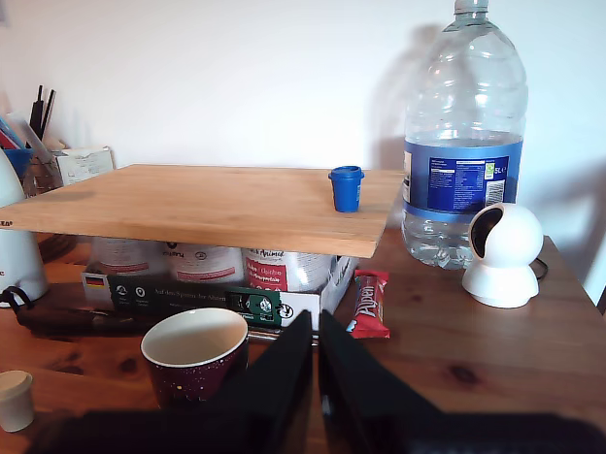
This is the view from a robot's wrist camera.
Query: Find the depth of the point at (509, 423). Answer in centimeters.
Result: The estimated depth of the point at (509, 423) from the camera is 5.6 centimeters.
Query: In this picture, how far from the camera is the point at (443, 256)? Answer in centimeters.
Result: The point at (443, 256) lies at roughly 54.3 centimeters from the camera.
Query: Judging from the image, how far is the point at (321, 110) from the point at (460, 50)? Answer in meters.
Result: The direct distance between the point at (321, 110) and the point at (460, 50) works out to 0.240 meters.
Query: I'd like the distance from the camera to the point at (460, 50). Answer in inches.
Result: Seen from the camera, the point at (460, 50) lies at a depth of 18.5 inches.
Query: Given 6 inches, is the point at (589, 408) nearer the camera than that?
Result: No
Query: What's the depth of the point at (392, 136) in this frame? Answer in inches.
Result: The depth of the point at (392, 136) is 25.5 inches.
